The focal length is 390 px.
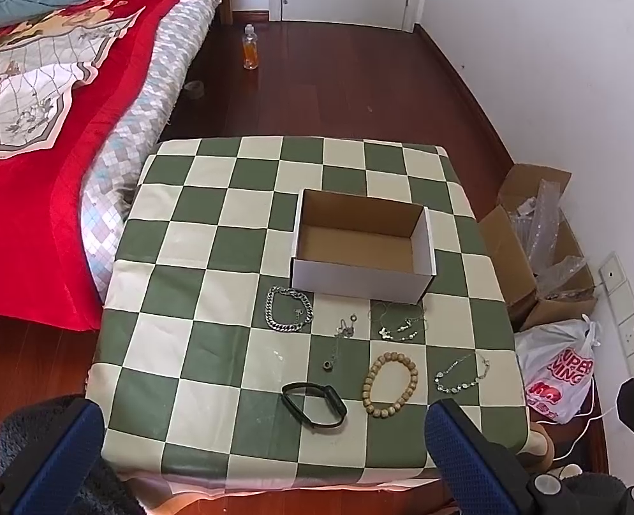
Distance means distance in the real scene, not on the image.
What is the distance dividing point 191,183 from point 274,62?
4.657 ft

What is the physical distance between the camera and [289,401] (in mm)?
412

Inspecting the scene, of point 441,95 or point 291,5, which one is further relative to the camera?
point 291,5

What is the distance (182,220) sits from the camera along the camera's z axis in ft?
1.83

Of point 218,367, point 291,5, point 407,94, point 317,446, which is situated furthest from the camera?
point 291,5

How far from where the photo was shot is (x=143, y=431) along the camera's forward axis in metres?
0.38

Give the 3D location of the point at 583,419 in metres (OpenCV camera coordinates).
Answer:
(0.756, 0.415, 0.827)

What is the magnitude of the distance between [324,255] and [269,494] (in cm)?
52.6

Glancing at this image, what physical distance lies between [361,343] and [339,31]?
2.19 m

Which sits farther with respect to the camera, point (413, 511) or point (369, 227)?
point (413, 511)

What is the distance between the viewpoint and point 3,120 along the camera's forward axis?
0.64 meters

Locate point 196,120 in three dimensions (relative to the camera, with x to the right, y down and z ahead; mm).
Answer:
(-455, -544, 1412)

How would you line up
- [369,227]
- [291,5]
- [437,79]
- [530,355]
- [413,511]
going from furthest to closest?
[291,5], [437,79], [530,355], [413,511], [369,227]

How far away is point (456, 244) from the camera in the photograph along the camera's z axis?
584mm

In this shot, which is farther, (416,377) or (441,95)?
(441,95)

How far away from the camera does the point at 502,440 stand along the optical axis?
41.0 cm

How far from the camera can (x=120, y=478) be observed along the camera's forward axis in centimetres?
36.0

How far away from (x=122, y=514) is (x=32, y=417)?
6.89 inches

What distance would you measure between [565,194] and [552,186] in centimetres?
9.9

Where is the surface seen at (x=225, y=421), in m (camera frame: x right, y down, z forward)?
(-0.098, 0.181, 0.396)

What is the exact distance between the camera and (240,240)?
544 mm

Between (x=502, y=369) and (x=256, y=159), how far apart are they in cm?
50.5

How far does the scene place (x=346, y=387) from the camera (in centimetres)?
43.6
